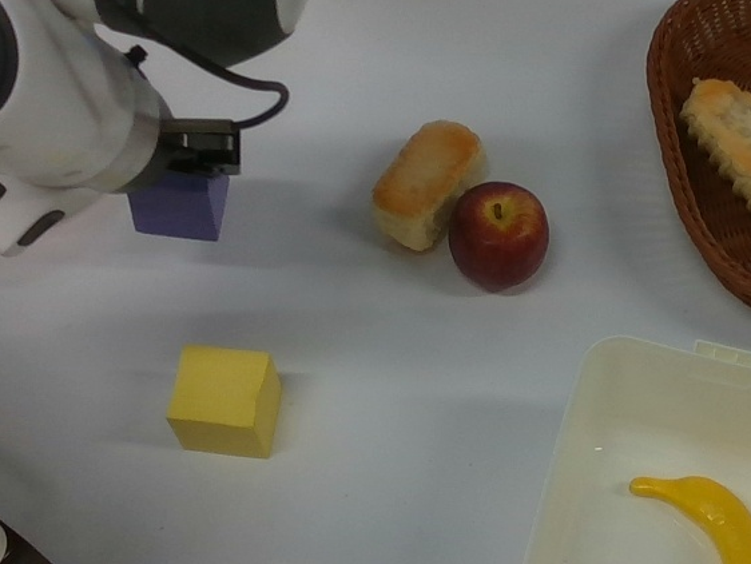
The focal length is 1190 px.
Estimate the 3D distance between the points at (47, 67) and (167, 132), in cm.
19.3
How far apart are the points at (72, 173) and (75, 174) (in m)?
0.001
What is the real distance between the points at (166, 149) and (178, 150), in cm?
2.4
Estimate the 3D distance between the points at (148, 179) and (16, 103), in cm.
21.3
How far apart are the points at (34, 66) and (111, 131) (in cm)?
10.2
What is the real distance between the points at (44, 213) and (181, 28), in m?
0.158
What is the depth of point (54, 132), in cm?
55.9
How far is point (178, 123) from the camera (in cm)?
75.1
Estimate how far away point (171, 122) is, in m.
0.733
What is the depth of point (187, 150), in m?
0.760
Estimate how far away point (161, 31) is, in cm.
57.6
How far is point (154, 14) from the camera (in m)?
0.563
